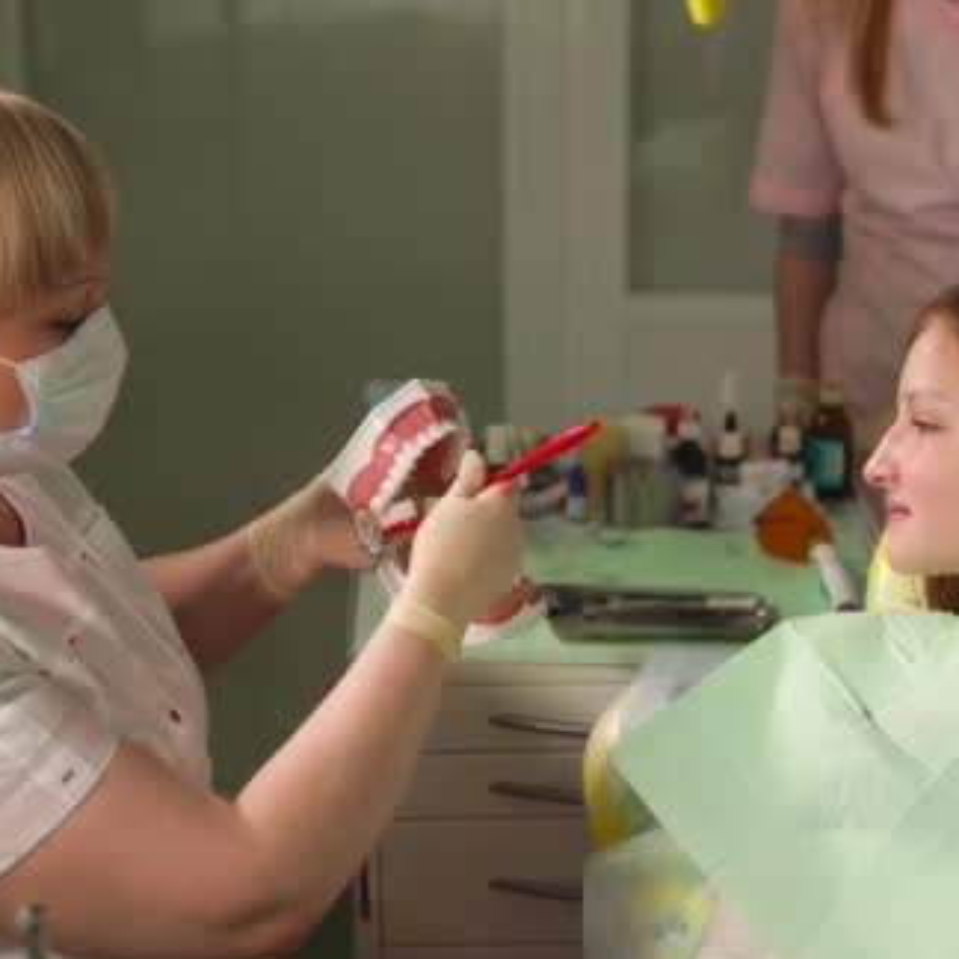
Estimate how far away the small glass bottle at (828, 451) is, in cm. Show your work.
Opposite edges: (829, 388), (828, 502)
True size ≈ 13.1 cm
Apparent size = sqrt((829 - 828)^2 + (502 - 388)^2) = 114 px
Focal length ≈ 2020 px
Depth = focal length * true size / apparent size = 2020 * 13.1 / 114 = 232.1 cm
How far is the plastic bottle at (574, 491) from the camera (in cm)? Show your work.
Opposite edges: (578, 460), (578, 522)
True size ≈ 7.1 cm
Apparent size = 522 - 460 = 62 px
Depth = focal length * true size / apparent size = 2020 * 7.1 / 62 = 231.3 cm
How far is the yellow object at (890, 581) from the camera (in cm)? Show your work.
Opposite edges: (882, 536), (882, 611)
True size ≈ 6.3 cm
Apparent size = 611 - 536 = 75 px
Depth = focal length * true size / apparent size = 2020 * 6.3 / 75 = 169.7 cm
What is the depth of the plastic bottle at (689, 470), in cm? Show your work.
Opposite edges: (689, 413), (697, 528)
True size ≈ 13.2 cm
Apparent size = sqrt((697 - 689)^2 + (528 - 413)^2) = 115 px
Depth = focal length * true size / apparent size = 2020 * 13.2 / 115 = 231.9 cm
